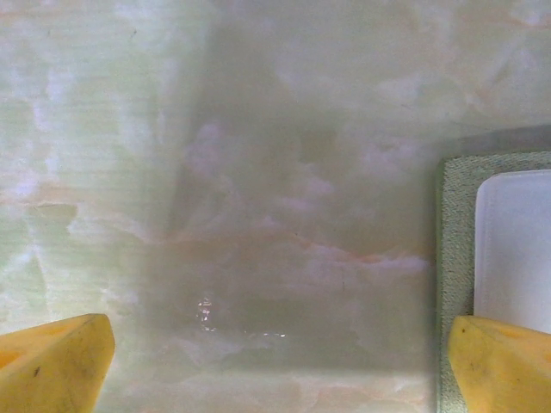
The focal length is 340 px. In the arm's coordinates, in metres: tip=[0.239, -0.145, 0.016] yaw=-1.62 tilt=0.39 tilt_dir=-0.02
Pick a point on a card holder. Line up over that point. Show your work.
Card holder: pixel (513, 201)
Going straight down, the gripper lands at: (279, 304)
Offset right in the image ≈ 0.063 m
Offset up in the image ≈ 0.032 m
Image right, in the arm's axes = (cos(yaw), sin(yaw)) = (cos(-1.62), sin(-1.62)) = (-0.049, -0.999)
Image up, in the arm's axes = (-sin(yaw), cos(yaw)) = (0.999, -0.049)
Move = offset right · image right + offset up · image up = 0.063 · (-0.049, -0.999) + 0.032 · (0.999, -0.049) = (0.029, -0.065) m
Goal = tip + move = (0.239, -0.145) + (0.029, -0.065) = (0.268, -0.210) m
Length of the move = √(0.029² + (-0.065)²) = 0.071 m
Lined up before the move (within 0.02 m)? 0.071 ≥ 0.02, so no
